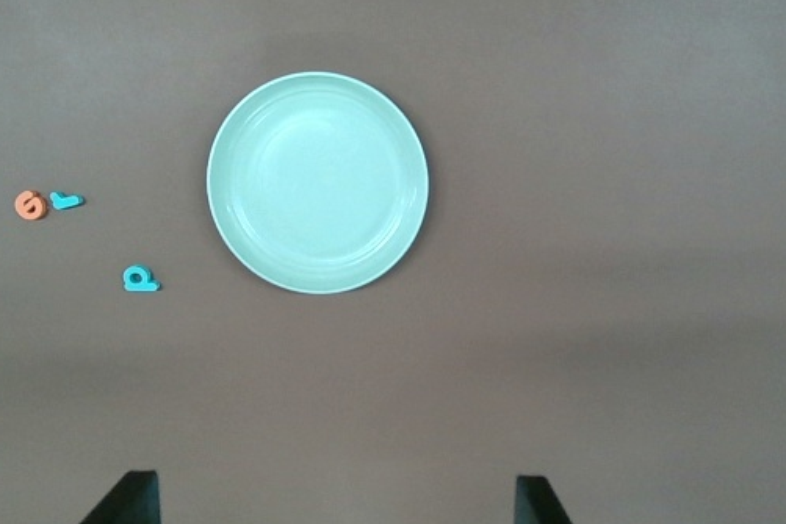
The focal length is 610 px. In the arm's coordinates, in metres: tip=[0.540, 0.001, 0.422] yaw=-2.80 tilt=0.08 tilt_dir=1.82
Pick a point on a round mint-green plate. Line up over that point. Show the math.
Round mint-green plate: pixel (318, 168)
Going straight down, the gripper lands at: (370, 244)
Error right in the image ≈ -0.046 m
Error up in the image ≈ 0.070 m
Image right, in the arm's axes = (cos(yaw), sin(yaw)) = (cos(-2.80), sin(-2.80)) = (-0.942, -0.335)
Image up, in the arm's axes = (-sin(yaw), cos(yaw)) = (0.335, -0.942)
Move = error right · image right + error up · image up = -0.046 · (-0.942, -0.335) + 0.070 · (0.335, -0.942) = (0.067, -0.051) m
Goal = tip + move = (0.540, 0.001) + (0.067, -0.051) = (0.607, -0.050) m
Length of the move = √(0.067² + (-0.051)²) = 0.084 m
Lined up before moving (within 0.02 m)? 0.084 ≥ 0.02, so no
